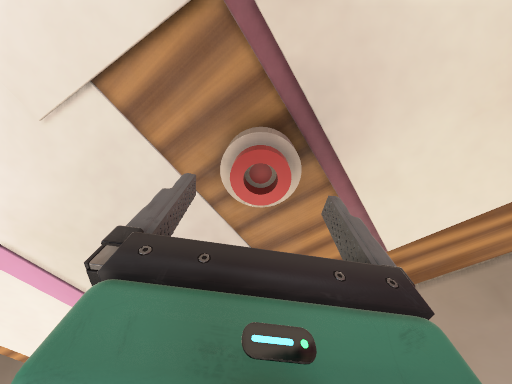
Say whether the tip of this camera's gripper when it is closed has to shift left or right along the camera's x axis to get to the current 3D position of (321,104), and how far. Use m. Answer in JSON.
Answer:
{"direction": "right", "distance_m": 0.060}

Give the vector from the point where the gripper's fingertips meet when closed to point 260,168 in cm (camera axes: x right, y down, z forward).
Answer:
(0.0, -2.8, 4.7)

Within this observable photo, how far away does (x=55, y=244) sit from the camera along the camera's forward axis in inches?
12.19

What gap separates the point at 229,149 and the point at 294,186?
3.29 inches

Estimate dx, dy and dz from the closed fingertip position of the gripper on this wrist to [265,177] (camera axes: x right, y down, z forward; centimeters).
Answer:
(0.6, -1.9, 5.2)

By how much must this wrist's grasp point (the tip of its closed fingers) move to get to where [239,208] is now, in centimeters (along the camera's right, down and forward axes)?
(-2.8, 2.1, 10.6)

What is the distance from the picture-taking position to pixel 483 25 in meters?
0.160

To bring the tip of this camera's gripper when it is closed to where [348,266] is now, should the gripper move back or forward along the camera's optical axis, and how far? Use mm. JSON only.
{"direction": "back", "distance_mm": 88}

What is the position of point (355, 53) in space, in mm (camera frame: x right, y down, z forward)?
(88, -122, 171)

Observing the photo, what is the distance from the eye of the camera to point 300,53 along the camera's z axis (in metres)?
0.172

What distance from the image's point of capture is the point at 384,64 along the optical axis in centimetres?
17.4

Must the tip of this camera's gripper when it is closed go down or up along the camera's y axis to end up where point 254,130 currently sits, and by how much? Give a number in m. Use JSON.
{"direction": "up", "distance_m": 0.067}

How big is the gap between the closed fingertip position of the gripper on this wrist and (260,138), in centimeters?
6.5

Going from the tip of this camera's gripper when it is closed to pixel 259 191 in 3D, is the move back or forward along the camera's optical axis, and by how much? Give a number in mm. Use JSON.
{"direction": "forward", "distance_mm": 50}

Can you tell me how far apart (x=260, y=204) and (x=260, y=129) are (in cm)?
8.1

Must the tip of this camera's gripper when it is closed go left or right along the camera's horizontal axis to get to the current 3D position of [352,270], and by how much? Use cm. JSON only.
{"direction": "right", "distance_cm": 3.3}

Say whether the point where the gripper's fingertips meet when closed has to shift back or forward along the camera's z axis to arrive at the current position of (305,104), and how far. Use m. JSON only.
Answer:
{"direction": "forward", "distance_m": 0.033}

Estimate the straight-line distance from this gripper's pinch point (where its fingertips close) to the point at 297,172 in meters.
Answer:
0.068

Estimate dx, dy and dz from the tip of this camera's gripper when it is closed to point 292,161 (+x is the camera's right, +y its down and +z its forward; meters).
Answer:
(0.034, -0.035, 0.042)

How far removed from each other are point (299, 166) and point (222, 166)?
84 mm
